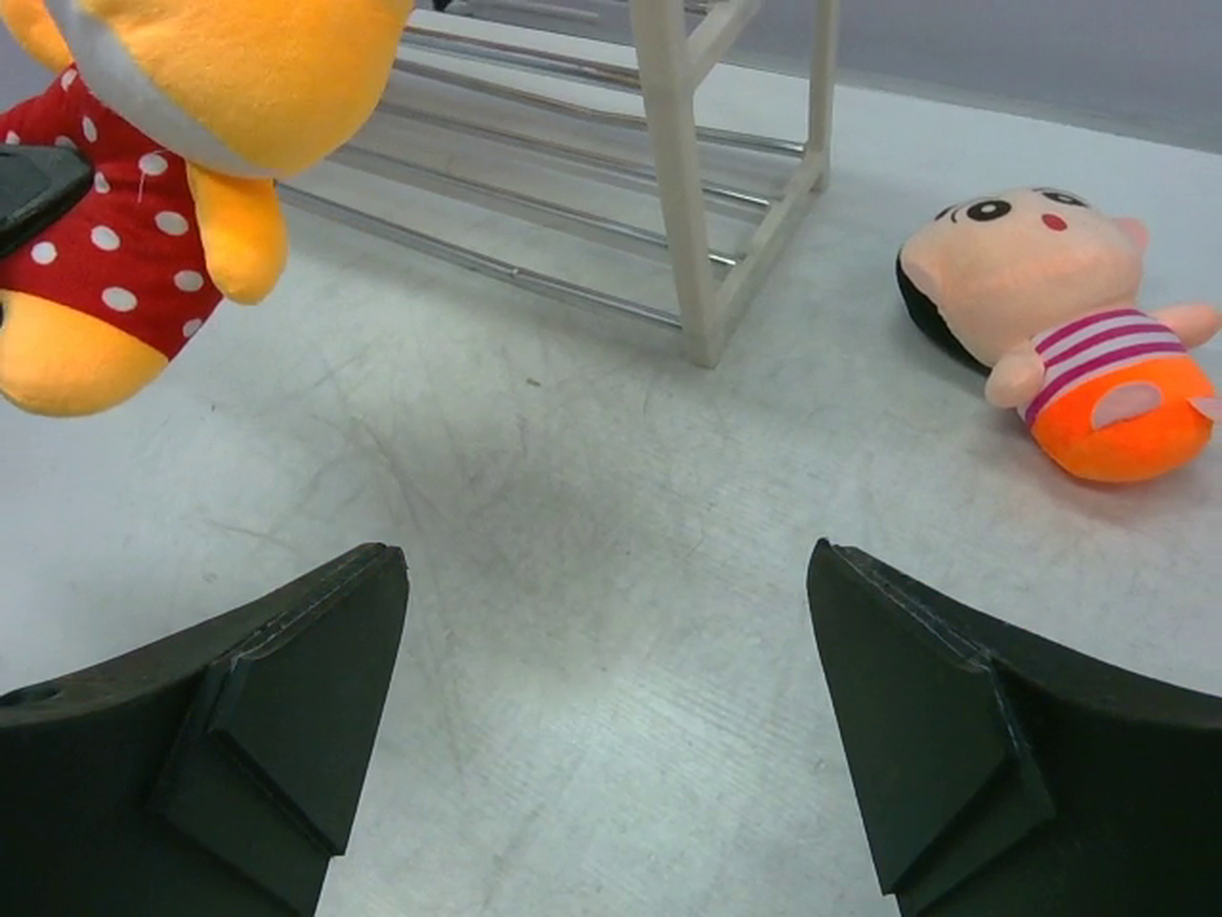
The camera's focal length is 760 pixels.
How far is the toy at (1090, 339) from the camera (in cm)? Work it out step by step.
Real size ≈ 16.6 cm
Edges: (961, 203), (1198, 452)
Size in pixels = √((1198 − 961)² + (452 − 203)²) = 344 px
Depth = focal length × real size / size in pixels = 760 × 16.6 / 344 = 36.7 cm
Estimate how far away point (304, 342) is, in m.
0.55
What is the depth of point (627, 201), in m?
0.56
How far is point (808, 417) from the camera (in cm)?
44.1
